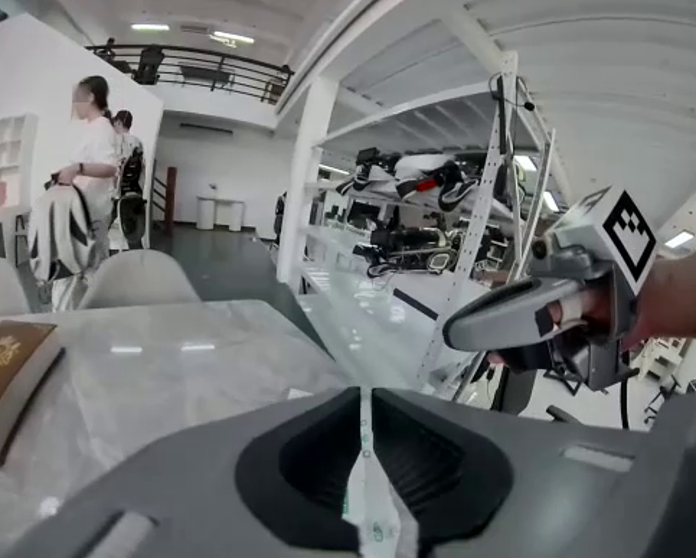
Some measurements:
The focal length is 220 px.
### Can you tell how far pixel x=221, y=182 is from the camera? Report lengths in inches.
Around 183.0 in

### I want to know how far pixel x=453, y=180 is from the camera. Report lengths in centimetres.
Around 69.5 cm

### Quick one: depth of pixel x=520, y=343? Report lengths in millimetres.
Around 121 mm

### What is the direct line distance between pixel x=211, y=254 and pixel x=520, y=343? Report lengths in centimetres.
Around 384.4 cm

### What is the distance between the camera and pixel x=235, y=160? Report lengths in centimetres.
Around 458.7 cm

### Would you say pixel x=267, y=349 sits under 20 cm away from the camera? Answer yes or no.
No

